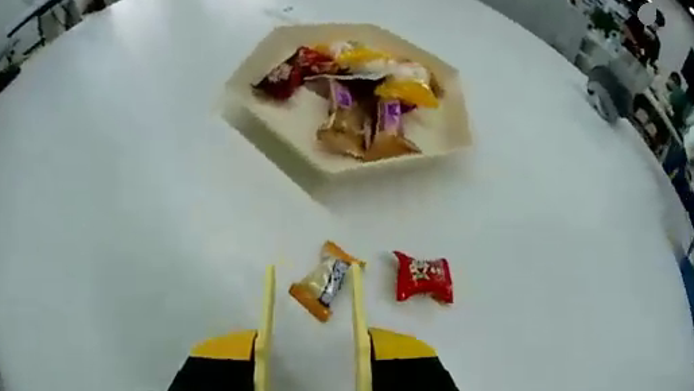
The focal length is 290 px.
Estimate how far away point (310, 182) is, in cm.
19.9
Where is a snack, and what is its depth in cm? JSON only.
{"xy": [318, 289], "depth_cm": 15.4}
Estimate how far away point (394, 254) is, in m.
0.175
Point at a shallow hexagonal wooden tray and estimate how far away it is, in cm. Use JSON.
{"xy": [438, 131], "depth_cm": 22.7}
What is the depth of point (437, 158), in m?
0.220
